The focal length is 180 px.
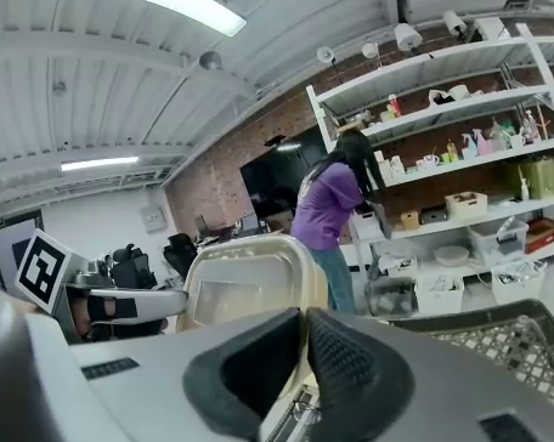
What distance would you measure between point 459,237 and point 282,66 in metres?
2.847

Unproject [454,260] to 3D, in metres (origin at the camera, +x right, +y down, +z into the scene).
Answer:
(1.342, 0.314, 1.000)

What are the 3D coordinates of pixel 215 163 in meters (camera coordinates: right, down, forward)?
(-1.069, -0.982, 3.059)

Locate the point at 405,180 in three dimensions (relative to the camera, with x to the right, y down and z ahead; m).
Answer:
(0.899, -0.292, 1.090)

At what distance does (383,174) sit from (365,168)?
361 mm

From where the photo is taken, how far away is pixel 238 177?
2.808m

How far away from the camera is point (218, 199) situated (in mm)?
3216

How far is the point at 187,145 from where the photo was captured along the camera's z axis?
3441 millimetres

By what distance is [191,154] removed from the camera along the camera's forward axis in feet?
10.675

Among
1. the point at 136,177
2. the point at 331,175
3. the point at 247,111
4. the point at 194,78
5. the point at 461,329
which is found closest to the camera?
the point at 461,329

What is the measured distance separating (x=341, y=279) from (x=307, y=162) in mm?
1148

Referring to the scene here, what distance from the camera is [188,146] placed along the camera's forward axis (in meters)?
3.456

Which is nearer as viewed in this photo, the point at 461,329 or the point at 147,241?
the point at 461,329

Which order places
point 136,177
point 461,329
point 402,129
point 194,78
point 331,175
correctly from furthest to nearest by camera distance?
point 136,177, point 194,78, point 402,129, point 331,175, point 461,329

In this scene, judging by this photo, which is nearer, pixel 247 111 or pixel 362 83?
pixel 362 83

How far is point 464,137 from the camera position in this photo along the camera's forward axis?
0.871m

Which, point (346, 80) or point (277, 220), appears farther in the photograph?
point (277, 220)

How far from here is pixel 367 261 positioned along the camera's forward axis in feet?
6.256

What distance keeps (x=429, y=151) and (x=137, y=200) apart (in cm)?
549.1

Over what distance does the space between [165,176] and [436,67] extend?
511.3cm

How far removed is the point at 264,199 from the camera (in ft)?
7.028

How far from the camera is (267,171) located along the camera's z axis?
2.007 meters

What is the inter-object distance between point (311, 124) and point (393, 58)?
1161 mm
